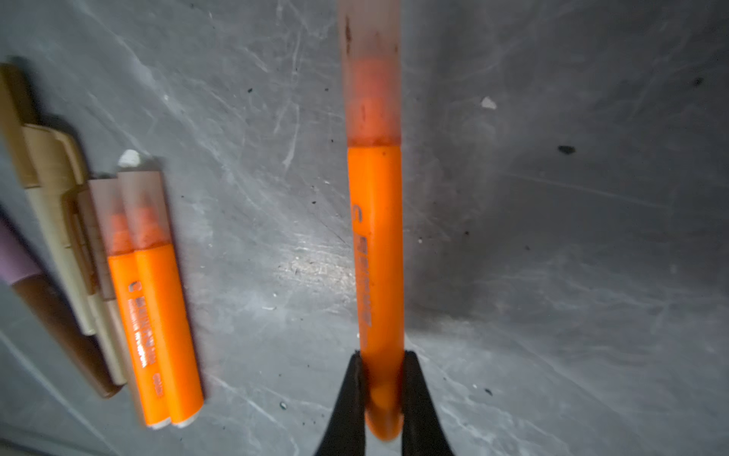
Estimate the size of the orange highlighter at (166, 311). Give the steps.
Real size ≈ 13.1 cm
Endpoints: (138, 171), (189, 423)
Apparent size = √((189 − 138)² + (423 − 171)²) = 257 px
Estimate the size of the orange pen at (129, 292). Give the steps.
Real size ≈ 13.1 cm
Endpoints: (103, 179), (161, 427)
Apparent size = √((161 − 103)² + (427 − 179)²) = 255 px
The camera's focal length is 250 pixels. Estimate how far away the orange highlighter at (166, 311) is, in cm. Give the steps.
Depth = focal length × real size / apparent size = 250 × 13.1 / 257 = 12.7 cm
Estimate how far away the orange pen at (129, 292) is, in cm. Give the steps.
Depth = focal length × real size / apparent size = 250 × 13.1 / 255 = 12.8 cm
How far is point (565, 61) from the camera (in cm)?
9.8
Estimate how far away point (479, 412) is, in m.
0.130
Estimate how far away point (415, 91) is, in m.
0.107
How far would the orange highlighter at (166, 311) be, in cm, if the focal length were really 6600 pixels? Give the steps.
Depth = focal length × real size / apparent size = 6600 × 13.1 / 257 = 336.4 cm
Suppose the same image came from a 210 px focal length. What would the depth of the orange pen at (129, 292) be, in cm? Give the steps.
Depth = focal length × real size / apparent size = 210 × 13.1 / 255 = 10.8 cm
